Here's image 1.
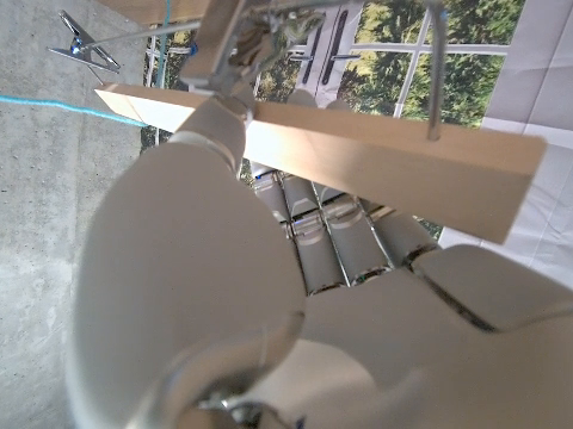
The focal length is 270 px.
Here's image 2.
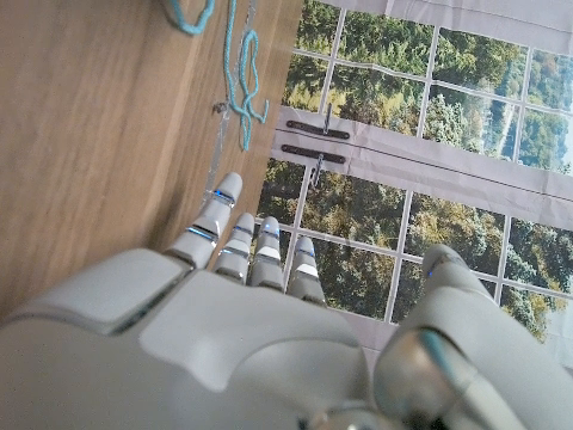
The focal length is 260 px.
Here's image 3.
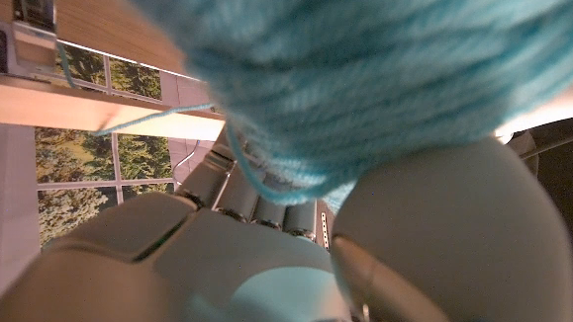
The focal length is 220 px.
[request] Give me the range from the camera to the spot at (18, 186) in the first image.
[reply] 78.2 centimetres.
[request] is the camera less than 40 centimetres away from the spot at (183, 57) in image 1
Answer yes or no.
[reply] No.
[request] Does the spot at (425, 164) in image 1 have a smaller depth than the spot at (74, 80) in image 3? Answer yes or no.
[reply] Yes.
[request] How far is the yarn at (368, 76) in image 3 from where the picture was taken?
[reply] 5.7 centimetres.
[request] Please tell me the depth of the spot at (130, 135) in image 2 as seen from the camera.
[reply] 13.7 centimetres.
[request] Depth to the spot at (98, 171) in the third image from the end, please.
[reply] 93.4 centimetres.
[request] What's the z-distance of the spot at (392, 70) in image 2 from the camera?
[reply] 53.6 centimetres.
